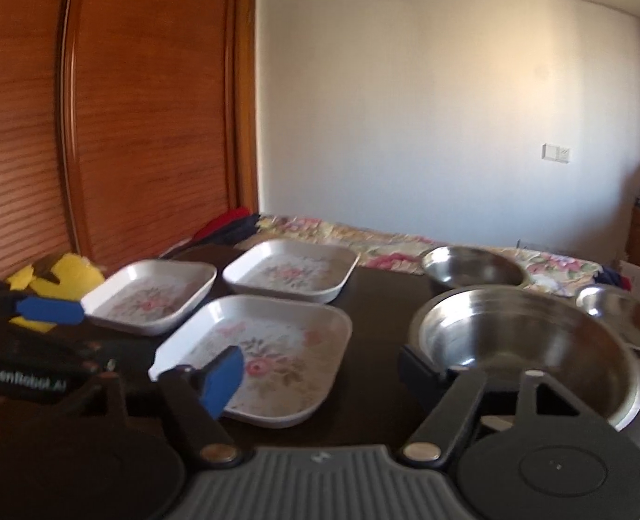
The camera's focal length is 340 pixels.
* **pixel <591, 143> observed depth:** 1461 millimeters
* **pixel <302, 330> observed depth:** 311 millimeters
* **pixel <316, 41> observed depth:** 1922 millimeters
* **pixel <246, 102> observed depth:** 2124 millimeters
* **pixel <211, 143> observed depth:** 1205 millimeters
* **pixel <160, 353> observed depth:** 246 millimeters
